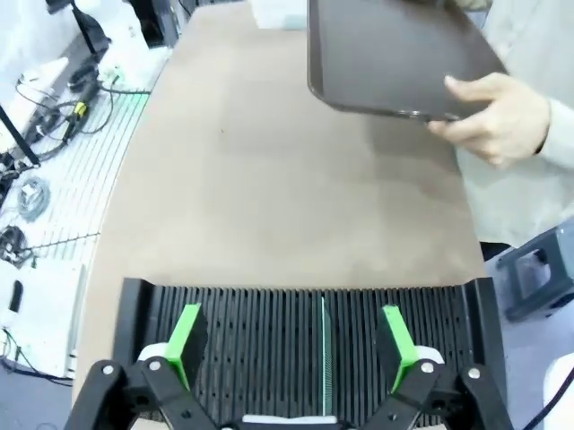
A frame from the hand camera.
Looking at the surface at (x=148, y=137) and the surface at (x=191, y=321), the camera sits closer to the surface at (x=191, y=321).
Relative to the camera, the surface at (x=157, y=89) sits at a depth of 64 cm.
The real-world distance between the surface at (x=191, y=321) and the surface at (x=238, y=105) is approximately 55 cm.
